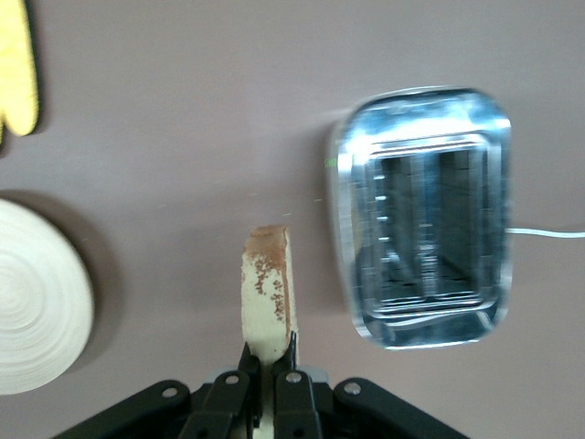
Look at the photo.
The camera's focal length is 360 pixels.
Looking through the camera, point (81,293) is about 19.8 in away.
Point (528,165) is at a depth of 19.2 in.
Point (154,417) sits 3.9 in from the camera.
Relative to the camera, point (49,189) sits at a depth of 20.0 in.
In camera coordinates, point (358,97) has a depth of 18.7 in.
Along the camera's viewing axis, point (263,406) is 5.2 in out.
The distance from point (49,189) to point (358,97) is 18.1 in.
The estimated depth of point (516,112) from the camera is 18.7 in.
